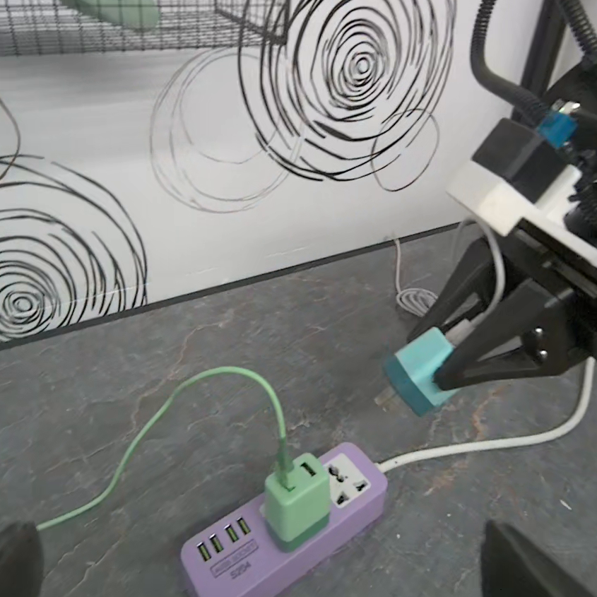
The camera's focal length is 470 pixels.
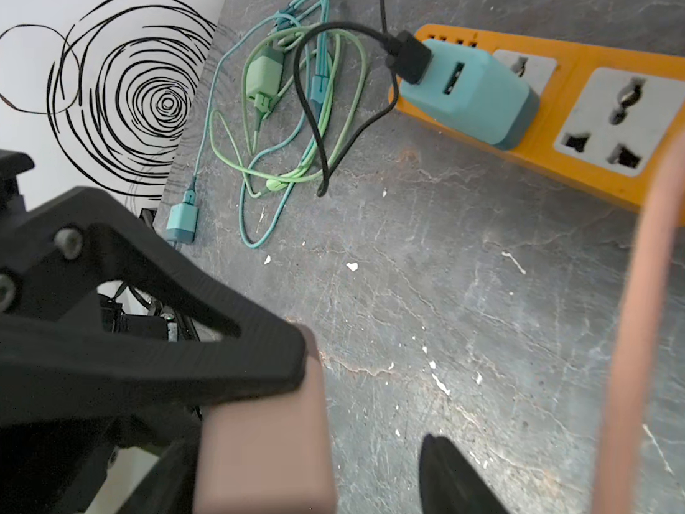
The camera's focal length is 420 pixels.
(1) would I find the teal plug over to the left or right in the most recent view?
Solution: right
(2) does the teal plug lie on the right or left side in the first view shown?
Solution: right
